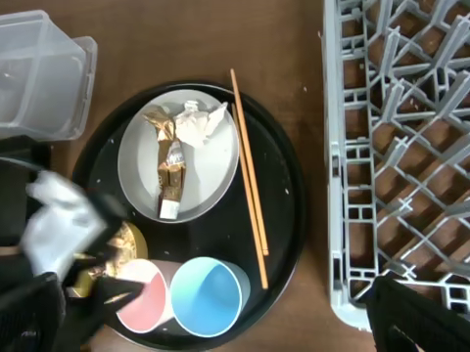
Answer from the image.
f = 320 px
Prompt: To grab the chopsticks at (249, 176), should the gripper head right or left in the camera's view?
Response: Right

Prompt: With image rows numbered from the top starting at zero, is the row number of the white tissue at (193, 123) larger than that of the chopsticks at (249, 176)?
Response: No

